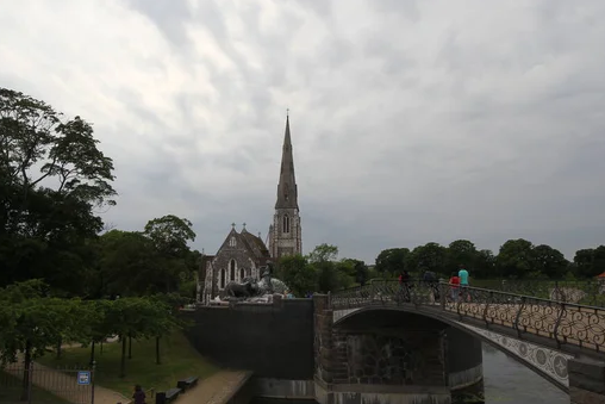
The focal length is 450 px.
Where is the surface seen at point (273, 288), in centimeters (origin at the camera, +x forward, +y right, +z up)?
(3595, -236, -700)

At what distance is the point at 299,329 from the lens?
2889 cm

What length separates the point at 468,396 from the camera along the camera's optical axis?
28109mm

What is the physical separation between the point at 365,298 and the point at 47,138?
21461 millimetres

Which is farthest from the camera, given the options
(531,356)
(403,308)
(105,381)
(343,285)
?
(343,285)

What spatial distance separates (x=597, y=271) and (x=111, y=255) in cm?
7208

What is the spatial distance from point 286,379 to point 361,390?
17.5 feet

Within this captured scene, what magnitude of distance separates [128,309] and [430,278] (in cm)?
1548

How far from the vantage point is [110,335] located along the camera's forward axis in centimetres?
2390

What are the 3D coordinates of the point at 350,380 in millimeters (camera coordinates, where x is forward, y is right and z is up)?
(25608, 2750, -10242)

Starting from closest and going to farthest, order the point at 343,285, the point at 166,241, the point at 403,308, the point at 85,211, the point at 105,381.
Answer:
the point at 403,308 < the point at 105,381 < the point at 85,211 < the point at 166,241 < the point at 343,285

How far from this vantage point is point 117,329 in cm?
2311

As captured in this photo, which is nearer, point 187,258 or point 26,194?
point 26,194

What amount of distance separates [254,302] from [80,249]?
11599 millimetres

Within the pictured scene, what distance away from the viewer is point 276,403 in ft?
90.1

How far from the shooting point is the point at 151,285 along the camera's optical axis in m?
42.8

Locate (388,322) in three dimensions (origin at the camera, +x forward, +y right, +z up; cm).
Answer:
(2482, 475, -665)

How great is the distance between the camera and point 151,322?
2357 cm

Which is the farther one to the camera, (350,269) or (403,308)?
(350,269)

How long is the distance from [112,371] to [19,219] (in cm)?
1050

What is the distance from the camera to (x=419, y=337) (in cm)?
2548

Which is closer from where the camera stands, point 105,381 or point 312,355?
point 105,381

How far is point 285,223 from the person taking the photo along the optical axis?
74.2 metres
